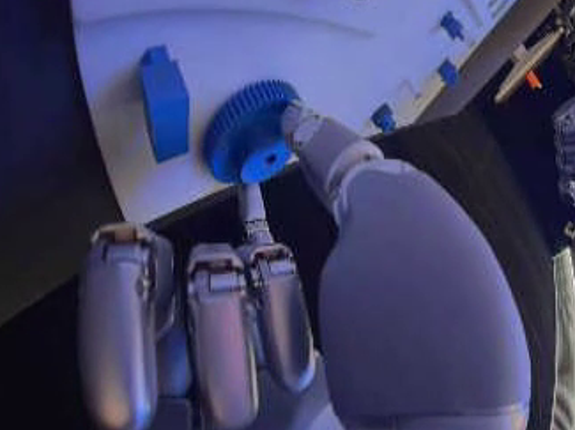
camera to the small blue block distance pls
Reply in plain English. The small blue block sits about 5.4 centimetres away.
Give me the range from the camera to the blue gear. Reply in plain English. Close to 11.1 centimetres.
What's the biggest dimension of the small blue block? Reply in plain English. I'd guess 3.0 centimetres.
